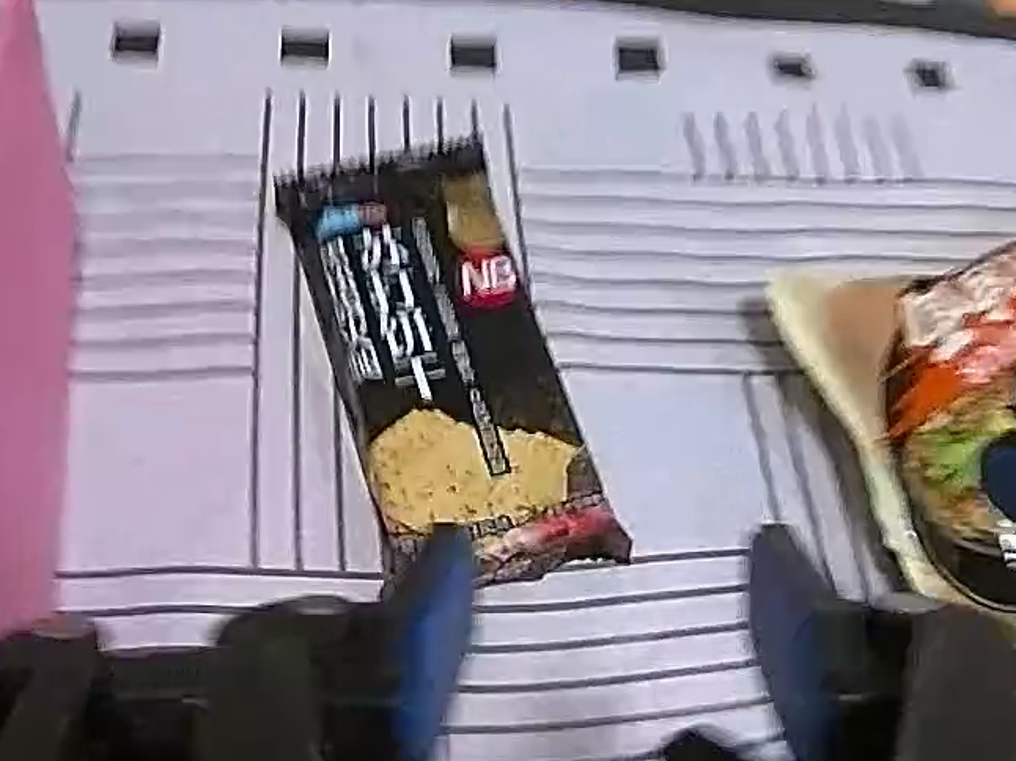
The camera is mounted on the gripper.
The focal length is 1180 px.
> Planning a pinch grasp on the black foil cracker packet: how wide is it? (in inches) Just the number.
2.1
> how far away is the open pink cardboard box from the camera in this shot
(in inches) Just the number.
8.8
> Which one is less deep in the scene, the black foil cracker packet or the lilac striped bench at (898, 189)?
black foil cracker packet
